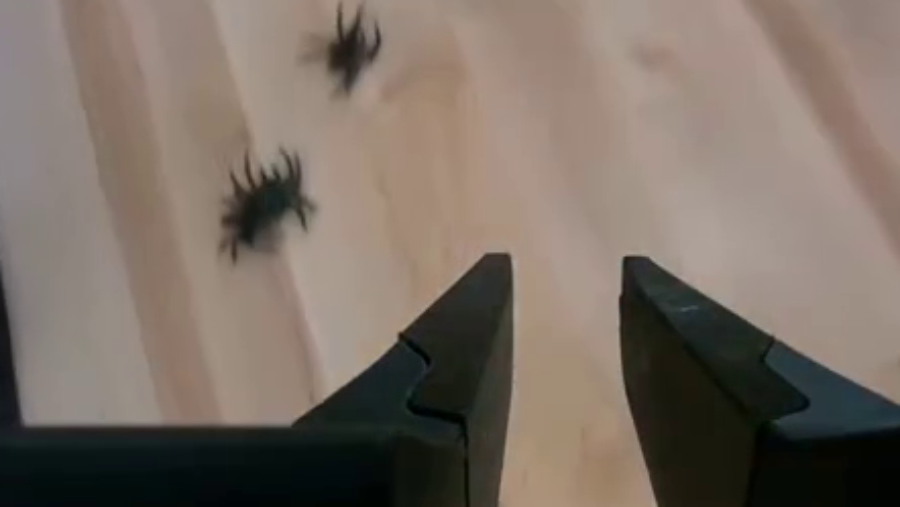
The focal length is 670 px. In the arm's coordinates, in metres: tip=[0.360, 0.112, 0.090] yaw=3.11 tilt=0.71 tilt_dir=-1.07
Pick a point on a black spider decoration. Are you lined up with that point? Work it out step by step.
Black spider decoration: pixel (267, 196)
Where the gripper would land, going straight down: (676, 316)
Offset right in the picture ≈ -0.144 m
Offset up in the picture ≈ 0.044 m
Picture right, in the arm's axes = (cos(yaw), sin(yaw)) = (cos(3.11), sin(3.11)) = (-1.000, 0.032)
Picture up, in the arm's axes = (-sin(yaw), cos(yaw)) = (-0.032, -1.000)
Move = offset right * picture right + offset up * picture up = -0.144 * (-1.000, 0.032) + 0.044 * (-0.032, -1.000) = (0.143, -0.049) m
Target = tip + move = (0.360, 0.112) + (0.143, -0.049) = (0.503, 0.063) m
Length of the move = sqrt(0.143^2 + (-0.049)^2) = 0.151 m
Lined up (within 0.02 m)? 0.151 >= 0.02, so no
